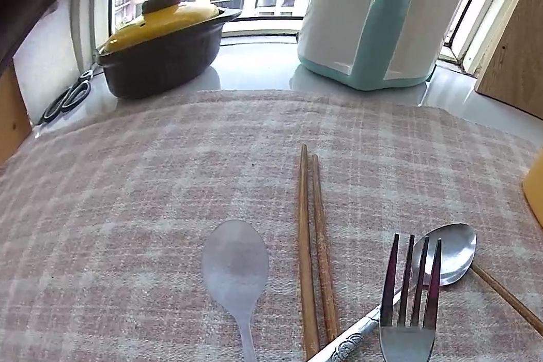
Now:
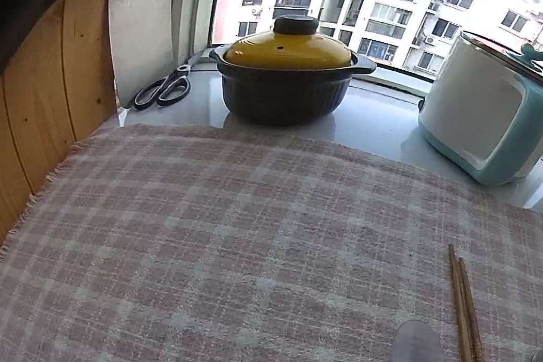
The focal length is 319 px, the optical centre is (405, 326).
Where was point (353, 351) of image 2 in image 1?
[171, 270]
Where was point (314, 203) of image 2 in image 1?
[165, 145]
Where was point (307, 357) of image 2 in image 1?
[128, 286]
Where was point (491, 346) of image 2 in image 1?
[346, 239]
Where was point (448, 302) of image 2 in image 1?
[291, 201]
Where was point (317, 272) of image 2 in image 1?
[152, 204]
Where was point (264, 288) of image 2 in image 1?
[105, 232]
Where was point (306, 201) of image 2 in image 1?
[158, 146]
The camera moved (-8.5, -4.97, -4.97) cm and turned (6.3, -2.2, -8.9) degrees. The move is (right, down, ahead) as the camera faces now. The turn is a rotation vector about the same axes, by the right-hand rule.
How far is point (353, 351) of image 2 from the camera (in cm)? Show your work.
In image 1: (171, 270)
Lens distortion: too large to triangulate
Estimated depth ≈ 19.6 cm
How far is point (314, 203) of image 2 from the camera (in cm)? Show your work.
In image 1: (165, 145)
Lens distortion: too large to triangulate
Estimated depth ≈ 23.9 cm
